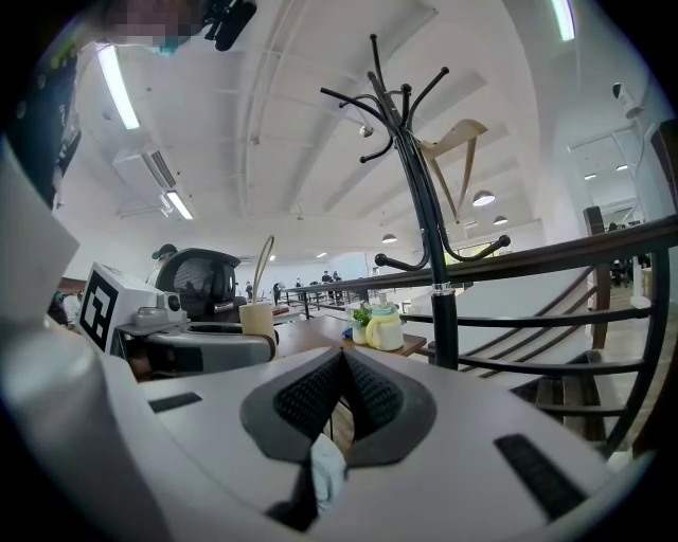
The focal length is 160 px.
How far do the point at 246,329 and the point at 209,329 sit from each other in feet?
0.195

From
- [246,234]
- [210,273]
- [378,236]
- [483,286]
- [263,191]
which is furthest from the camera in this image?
[378,236]

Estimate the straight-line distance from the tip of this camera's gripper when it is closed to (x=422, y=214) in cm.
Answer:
30.2

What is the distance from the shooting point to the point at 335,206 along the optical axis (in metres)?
4.547

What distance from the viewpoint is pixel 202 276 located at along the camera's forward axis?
39.0 centimetres

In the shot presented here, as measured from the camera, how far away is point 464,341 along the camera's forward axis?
1.696 m

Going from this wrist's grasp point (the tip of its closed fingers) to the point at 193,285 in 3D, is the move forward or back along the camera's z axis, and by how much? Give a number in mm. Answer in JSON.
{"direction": "forward", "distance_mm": 257}

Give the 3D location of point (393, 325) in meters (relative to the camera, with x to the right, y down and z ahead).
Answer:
(0.193, 0.208, 0.559)

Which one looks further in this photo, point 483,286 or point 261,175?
point 261,175

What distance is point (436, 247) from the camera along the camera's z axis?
11.29 inches

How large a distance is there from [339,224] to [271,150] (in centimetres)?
286.7

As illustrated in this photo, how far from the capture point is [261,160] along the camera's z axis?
2.530 m

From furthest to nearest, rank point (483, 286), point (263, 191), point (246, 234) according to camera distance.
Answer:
point (246, 234), point (263, 191), point (483, 286)

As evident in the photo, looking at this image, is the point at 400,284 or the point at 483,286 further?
the point at 483,286

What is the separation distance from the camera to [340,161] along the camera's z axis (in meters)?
2.993

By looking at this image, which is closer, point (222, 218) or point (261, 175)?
point (261, 175)

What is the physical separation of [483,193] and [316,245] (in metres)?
4.264

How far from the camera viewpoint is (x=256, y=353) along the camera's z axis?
0.356 ft

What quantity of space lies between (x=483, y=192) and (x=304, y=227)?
4.442 m

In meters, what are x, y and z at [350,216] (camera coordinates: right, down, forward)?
(0.268, -1.650, 4.825)

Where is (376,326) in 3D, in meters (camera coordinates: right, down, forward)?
(0.131, 0.214, 0.571)

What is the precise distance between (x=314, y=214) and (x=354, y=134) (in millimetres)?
2536

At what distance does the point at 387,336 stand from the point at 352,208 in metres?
4.701

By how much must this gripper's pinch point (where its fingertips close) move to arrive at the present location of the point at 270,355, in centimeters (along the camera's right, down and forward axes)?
(-5.1, 1.7, 0.8)

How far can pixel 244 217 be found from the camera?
13.071 ft

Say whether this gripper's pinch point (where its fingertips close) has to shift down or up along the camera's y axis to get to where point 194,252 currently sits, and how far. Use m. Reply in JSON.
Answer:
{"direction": "up", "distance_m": 0.100}

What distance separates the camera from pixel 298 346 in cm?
74.5
